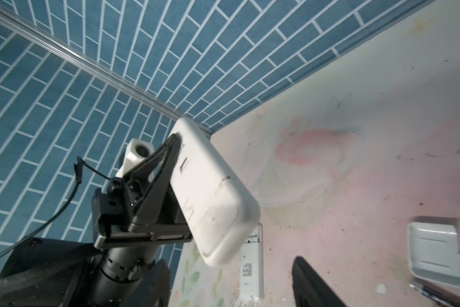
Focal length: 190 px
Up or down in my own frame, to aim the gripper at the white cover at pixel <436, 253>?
down

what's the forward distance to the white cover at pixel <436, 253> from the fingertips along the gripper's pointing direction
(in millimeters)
75 mm

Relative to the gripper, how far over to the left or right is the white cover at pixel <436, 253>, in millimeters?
226 mm right

